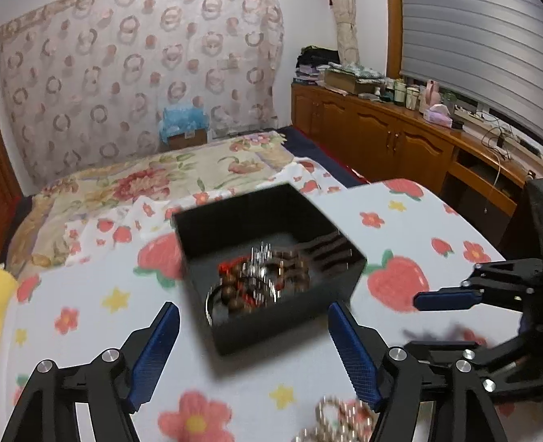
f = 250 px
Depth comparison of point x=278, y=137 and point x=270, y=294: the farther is point x=278, y=137.
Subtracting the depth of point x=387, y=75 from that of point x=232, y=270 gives -130.6 cm.
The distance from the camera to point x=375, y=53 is 154.8 cm.
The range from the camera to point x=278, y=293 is 21.3 cm.
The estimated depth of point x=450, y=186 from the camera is 112.7 cm.
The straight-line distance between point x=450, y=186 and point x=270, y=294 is 139.3 cm.
